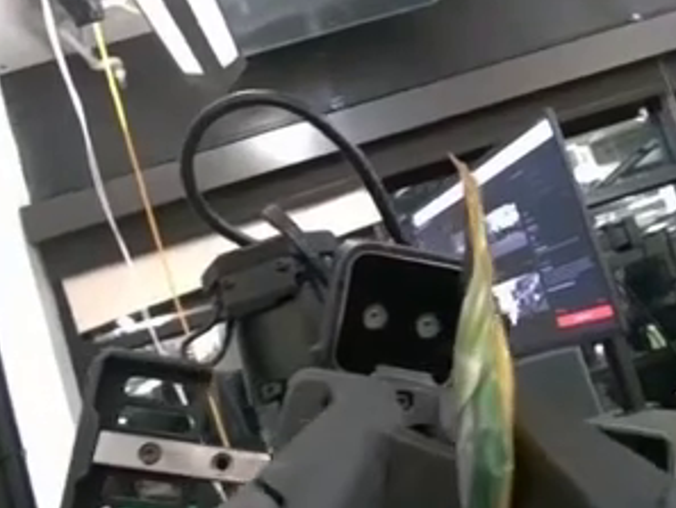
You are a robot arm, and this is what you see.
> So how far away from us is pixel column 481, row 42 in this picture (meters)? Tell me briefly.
3.45 m, roughly.
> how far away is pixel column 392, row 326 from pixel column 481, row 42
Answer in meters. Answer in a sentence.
It comes to 3.41 m.
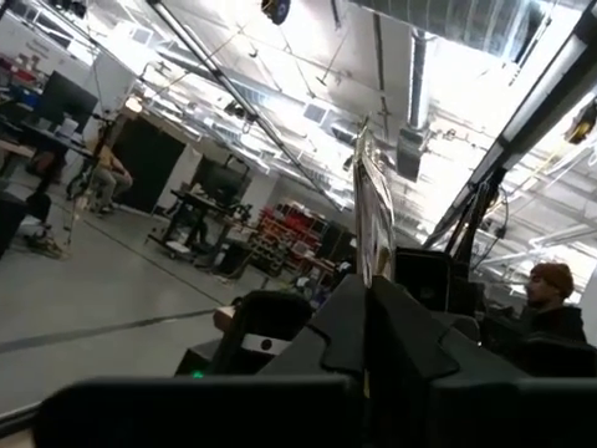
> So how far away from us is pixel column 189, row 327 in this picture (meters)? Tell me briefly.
3.74 m, roughly.
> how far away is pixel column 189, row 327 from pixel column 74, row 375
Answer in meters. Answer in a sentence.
It comes to 1.46 m.
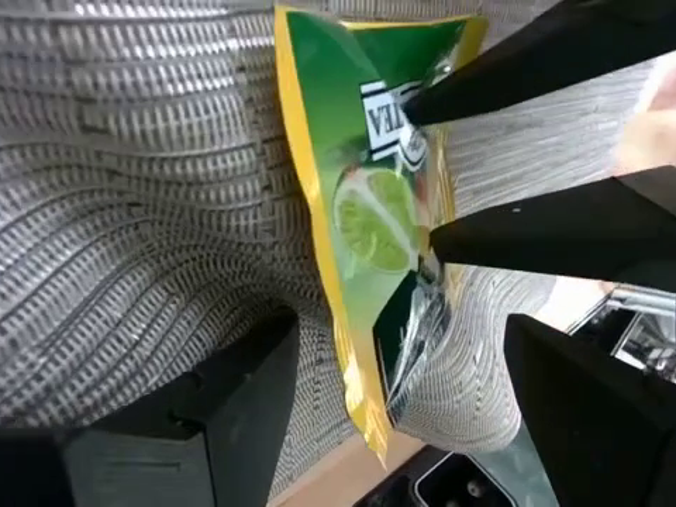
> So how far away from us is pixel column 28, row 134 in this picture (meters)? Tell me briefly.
0.06 m, roughly.
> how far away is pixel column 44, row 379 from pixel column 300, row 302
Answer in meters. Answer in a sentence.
It comes to 0.05 m.
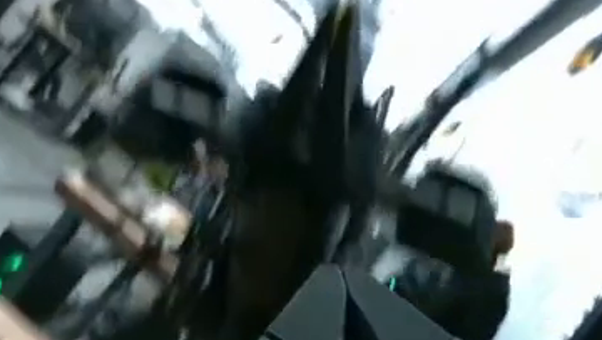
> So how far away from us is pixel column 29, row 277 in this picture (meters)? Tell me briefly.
1.71 m, roughly.
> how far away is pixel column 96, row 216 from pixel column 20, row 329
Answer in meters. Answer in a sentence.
It comes to 0.89 m.
